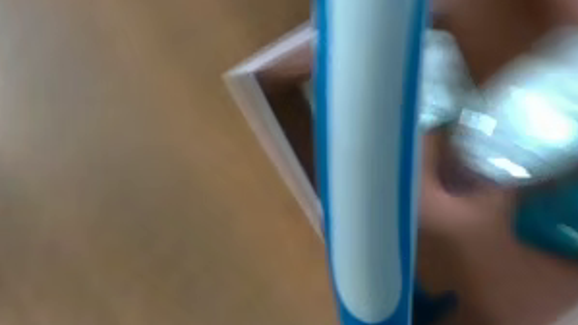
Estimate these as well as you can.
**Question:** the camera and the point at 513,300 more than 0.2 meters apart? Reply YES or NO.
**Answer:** YES

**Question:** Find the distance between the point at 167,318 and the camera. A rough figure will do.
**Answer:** 0.39 meters

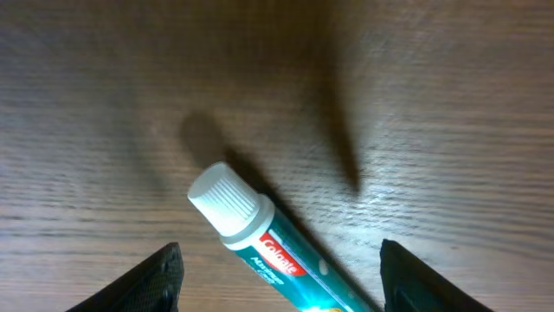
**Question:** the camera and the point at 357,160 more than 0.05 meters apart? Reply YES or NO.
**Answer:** YES

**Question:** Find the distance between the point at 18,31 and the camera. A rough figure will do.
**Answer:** 0.08 meters

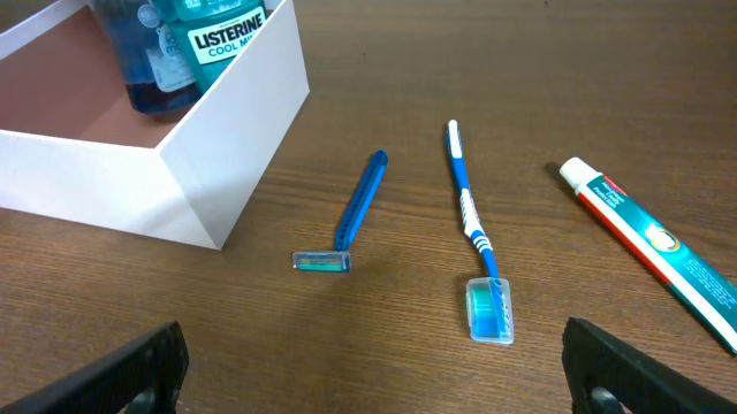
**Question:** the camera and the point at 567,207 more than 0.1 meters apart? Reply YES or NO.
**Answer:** YES

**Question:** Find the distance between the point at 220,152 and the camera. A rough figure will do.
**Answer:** 0.24 meters

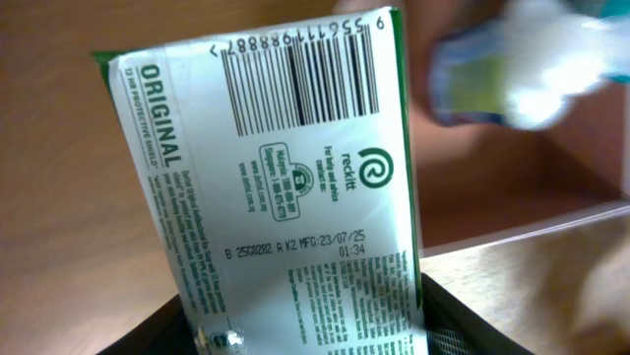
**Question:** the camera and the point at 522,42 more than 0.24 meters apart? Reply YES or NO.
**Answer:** NO

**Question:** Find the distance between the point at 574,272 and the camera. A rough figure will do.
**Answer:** 0.36 meters

